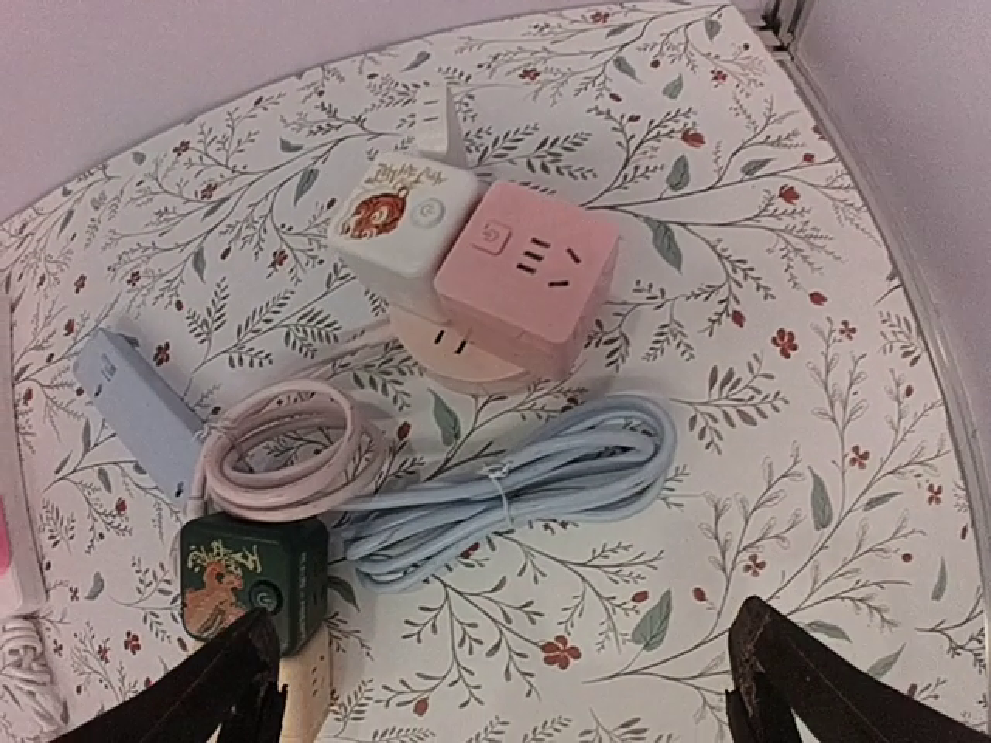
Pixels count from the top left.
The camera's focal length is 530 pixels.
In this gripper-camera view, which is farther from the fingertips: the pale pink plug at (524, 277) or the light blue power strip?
the light blue power strip
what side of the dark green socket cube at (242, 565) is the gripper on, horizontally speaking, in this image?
right
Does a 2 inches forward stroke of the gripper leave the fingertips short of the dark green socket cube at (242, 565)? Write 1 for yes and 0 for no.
1
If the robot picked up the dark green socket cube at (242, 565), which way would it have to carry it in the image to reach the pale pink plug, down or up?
up
